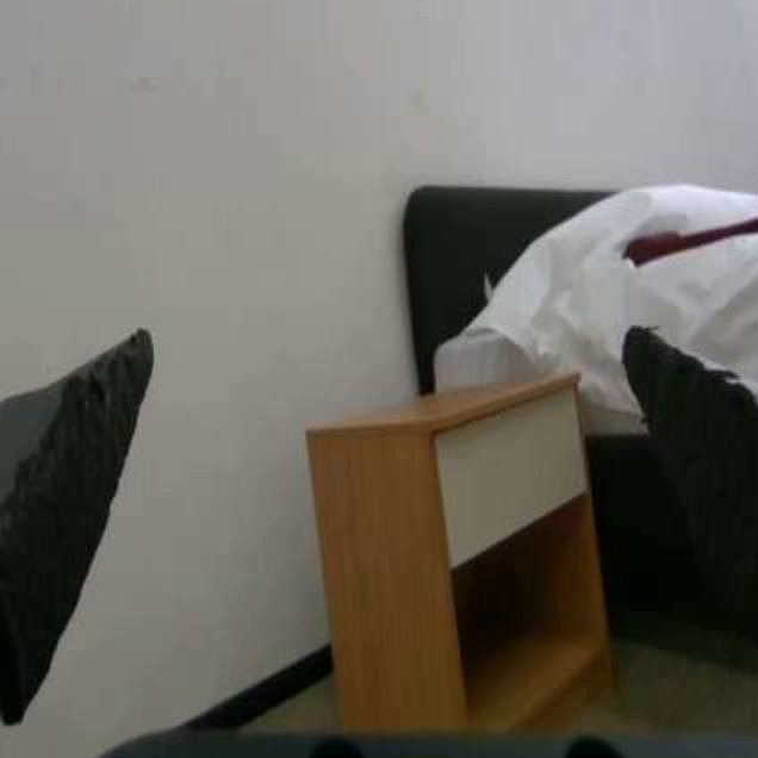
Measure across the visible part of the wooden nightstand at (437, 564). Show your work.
Actual size ≈ 47.0 cm
Opposite edges: (324, 578), (597, 545)
Size in pixels = √((597 − 324)² + (578 − 545)²) = 275 px
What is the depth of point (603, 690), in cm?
100.5
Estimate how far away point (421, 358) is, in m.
1.47
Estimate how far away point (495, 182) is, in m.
1.69
